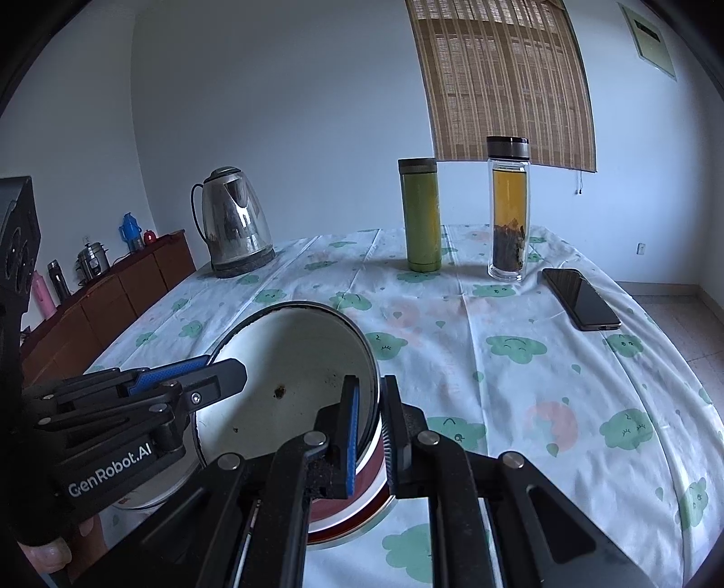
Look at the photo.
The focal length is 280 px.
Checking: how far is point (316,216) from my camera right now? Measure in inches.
71.2 inches
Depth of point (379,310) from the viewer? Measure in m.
0.363 meters
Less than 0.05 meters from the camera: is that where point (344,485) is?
nope
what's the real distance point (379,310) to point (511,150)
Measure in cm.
28.9 centimeters
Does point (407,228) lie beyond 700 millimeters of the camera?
nope
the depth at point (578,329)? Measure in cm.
26.6 centimeters
